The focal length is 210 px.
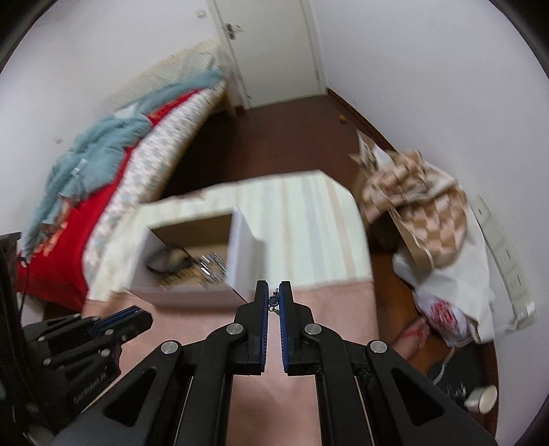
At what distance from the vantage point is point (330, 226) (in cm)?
32.4

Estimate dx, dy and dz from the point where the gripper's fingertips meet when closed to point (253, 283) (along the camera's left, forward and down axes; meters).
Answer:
(0.029, 0.171, 0.037)

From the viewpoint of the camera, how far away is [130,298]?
0.32 meters

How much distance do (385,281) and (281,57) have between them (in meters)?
2.19

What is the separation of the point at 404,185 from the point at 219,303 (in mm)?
622

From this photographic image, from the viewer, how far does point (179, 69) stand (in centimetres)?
147.8

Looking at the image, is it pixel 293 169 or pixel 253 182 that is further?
pixel 293 169

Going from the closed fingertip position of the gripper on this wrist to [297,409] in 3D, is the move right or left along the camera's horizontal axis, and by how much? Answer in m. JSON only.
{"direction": "right", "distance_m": 0.027}

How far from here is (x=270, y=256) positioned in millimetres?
322

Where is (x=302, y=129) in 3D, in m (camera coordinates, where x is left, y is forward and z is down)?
(-0.230, 1.479, -0.798)

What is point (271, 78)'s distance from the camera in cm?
179.1

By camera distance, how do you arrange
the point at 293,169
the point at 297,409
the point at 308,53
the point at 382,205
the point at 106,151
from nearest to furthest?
the point at 297,409
the point at 382,205
the point at 106,151
the point at 293,169
the point at 308,53

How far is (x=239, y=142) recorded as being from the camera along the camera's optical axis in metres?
1.57

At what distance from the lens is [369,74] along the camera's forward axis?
918mm

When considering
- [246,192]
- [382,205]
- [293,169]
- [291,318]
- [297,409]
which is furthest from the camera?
[293,169]

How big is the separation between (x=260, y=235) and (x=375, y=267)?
0.56 m

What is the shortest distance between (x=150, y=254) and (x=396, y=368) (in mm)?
369

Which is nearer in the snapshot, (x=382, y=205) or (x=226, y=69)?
(x=382, y=205)

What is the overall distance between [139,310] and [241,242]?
159 millimetres

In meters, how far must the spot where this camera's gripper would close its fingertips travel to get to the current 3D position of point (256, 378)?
0.17

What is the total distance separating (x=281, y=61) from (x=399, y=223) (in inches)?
81.25

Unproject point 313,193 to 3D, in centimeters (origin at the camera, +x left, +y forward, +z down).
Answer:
(-7.3, 37.0, -7.1)

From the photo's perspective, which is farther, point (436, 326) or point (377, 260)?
point (377, 260)

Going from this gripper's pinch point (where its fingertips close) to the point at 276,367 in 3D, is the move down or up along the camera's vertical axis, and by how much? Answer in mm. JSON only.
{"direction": "down", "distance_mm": 127}

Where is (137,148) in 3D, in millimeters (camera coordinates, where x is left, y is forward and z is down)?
(596, 737, -376)

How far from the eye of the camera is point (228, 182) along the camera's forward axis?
125.4 centimetres

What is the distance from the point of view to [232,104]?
2.01 m
